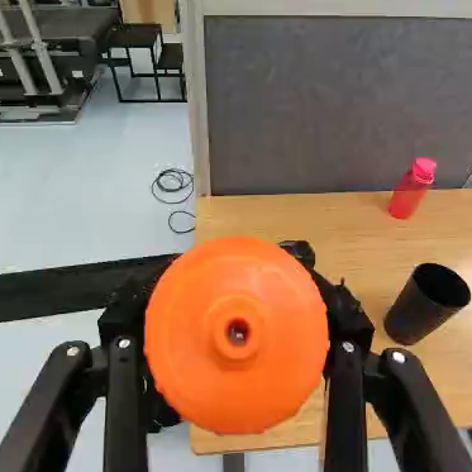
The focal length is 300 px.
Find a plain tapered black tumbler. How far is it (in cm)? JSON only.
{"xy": [410, 320], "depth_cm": 53.1}
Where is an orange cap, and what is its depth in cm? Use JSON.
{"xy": [237, 324], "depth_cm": 10.3}
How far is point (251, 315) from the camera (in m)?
0.101
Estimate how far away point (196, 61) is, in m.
0.619
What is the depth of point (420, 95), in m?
0.738
